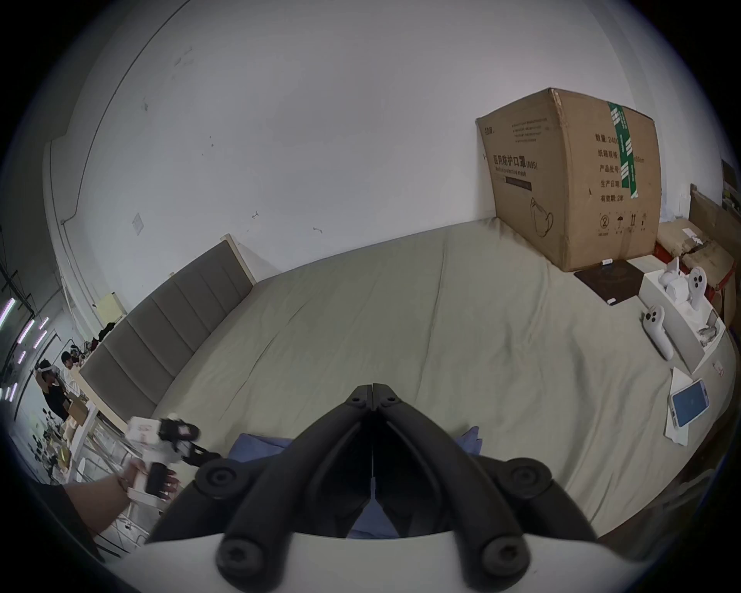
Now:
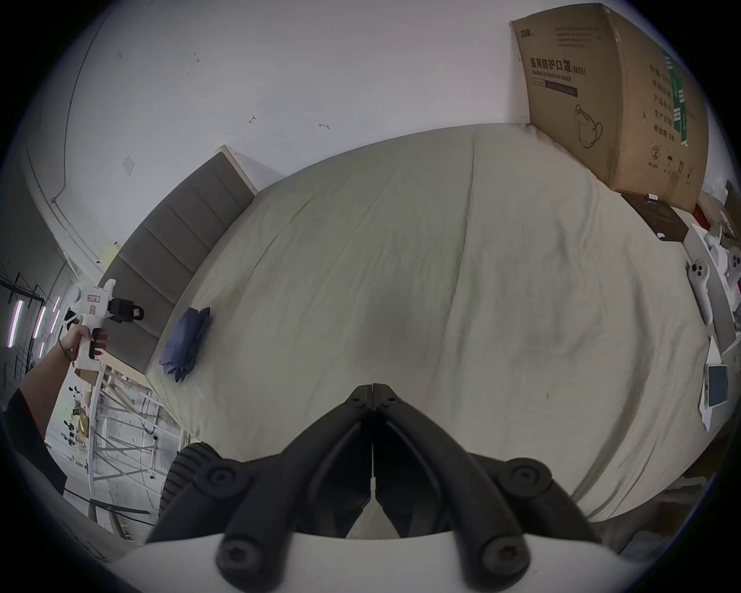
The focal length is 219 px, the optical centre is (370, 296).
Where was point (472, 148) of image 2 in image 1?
[442, 254]
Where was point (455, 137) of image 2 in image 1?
[429, 243]
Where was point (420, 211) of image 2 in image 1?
[395, 324]
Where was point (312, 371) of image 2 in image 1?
hidden
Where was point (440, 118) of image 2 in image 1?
[417, 222]
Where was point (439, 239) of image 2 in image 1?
[408, 350]
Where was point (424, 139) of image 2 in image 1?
[403, 245]
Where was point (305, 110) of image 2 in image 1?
[302, 214]
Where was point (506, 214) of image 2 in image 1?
[463, 322]
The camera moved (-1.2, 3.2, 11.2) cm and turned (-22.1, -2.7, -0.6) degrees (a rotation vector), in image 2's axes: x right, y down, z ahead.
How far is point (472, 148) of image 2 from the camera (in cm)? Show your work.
In image 1: (442, 254)
Lens distortion: too large to triangulate
Estimated depth ≈ 51.9 cm
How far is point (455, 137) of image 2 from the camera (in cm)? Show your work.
In image 1: (429, 243)
Lens distortion: too large to triangulate
Estimated depth ≈ 60.9 cm
